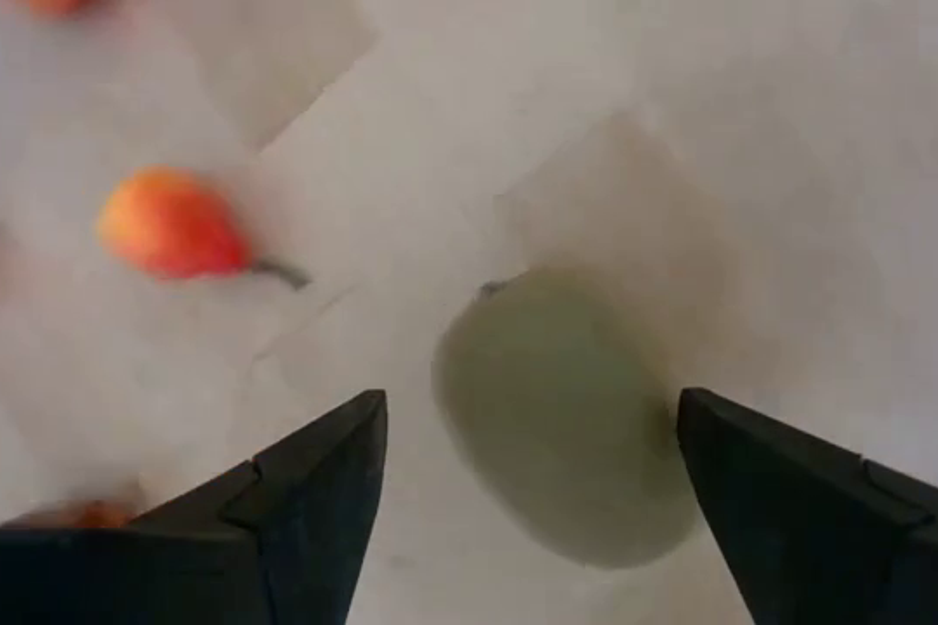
The TCP, moving up or down in the tool frame to center on the stem at column 290, row 275, needs to go 0.008 metres up.
Taken left-right from the claw, the stem at column 290, row 275 is located 0.066 metres left.
Relative to the camera, the stem at column 290, row 275 sits at a depth of 0.167 metres.
